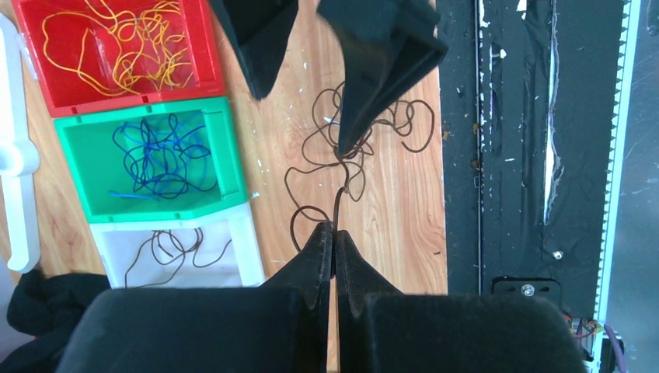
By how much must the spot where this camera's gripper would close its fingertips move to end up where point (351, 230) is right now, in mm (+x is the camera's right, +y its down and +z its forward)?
(20, 31, 259)

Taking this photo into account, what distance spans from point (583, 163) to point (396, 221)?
196 millimetres

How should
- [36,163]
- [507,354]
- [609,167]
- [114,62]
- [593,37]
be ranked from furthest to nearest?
1. [36,163]
2. [114,62]
3. [609,167]
4. [593,37]
5. [507,354]

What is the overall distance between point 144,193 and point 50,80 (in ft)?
0.502

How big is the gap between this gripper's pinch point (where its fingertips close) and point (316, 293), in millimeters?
76

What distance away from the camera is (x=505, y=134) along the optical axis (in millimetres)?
341

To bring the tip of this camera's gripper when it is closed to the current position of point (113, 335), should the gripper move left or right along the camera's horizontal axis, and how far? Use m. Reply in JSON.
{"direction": "left", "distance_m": 0.020}

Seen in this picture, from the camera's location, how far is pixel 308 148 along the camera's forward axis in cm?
38.9

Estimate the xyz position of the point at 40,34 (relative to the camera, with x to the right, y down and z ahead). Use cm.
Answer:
(-30.2, -15.9, 33.9)

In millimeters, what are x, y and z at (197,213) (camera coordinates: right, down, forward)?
(-146, 25, 355)

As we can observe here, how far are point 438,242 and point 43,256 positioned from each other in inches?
23.82

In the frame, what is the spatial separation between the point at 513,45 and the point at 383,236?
0.239 meters

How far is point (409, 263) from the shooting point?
40.6 centimetres

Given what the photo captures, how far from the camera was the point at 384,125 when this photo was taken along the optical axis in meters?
0.363

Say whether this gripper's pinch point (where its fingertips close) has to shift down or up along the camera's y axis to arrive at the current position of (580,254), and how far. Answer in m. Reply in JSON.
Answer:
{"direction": "down", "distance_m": 0.051}

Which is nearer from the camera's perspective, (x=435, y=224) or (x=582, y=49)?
(x=582, y=49)

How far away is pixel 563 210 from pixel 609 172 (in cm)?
5.4

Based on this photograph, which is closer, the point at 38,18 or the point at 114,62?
the point at 38,18

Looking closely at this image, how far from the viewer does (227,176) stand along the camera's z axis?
37.4 cm

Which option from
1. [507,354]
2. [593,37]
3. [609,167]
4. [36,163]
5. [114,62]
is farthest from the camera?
[36,163]

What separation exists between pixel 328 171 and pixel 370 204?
6.3 centimetres

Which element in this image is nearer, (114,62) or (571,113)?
(571,113)

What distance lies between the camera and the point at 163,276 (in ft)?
1.489

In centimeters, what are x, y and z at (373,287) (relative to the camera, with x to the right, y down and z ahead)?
(0.9, 2.3, 8.1)

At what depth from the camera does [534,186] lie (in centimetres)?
35.0

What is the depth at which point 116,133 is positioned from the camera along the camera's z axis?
1.363ft

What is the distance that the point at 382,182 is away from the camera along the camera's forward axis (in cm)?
38.3
